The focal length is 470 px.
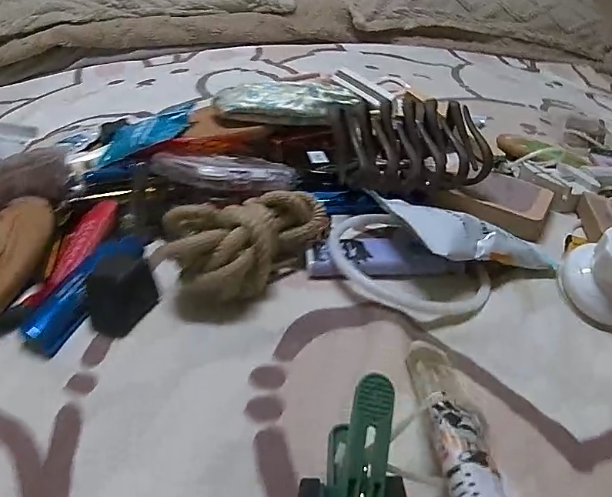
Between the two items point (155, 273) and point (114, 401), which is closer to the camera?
point (114, 401)

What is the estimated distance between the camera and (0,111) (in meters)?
0.519

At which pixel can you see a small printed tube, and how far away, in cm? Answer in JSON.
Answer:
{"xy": [460, 438], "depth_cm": 12.5}

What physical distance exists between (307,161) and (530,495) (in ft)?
0.786

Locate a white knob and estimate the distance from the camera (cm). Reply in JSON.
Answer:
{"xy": [610, 277], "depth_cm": 19.8}

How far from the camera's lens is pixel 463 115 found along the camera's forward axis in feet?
0.908

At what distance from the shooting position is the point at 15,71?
2.151 feet

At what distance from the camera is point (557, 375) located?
6.80 inches

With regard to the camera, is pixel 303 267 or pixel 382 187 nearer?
pixel 303 267

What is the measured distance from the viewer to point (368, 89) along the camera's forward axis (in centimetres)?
40.7

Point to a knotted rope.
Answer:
[241, 238]

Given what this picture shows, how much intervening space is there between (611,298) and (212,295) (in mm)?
195

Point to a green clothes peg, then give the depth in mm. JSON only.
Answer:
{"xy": [362, 461], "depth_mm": 100}

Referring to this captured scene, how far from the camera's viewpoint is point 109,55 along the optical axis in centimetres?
71.5

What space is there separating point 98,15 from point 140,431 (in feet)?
2.529

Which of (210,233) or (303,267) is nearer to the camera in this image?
(210,233)

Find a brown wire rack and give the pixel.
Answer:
(414, 142)

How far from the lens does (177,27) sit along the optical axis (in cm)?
72.5

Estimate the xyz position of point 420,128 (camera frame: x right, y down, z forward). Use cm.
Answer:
(6.7, -7.6, 27.7)

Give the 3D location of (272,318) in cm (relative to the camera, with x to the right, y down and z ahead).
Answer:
(-1.4, 3.0, 19.9)

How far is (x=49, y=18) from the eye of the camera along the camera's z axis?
0.652 meters

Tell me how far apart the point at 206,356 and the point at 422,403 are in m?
0.085
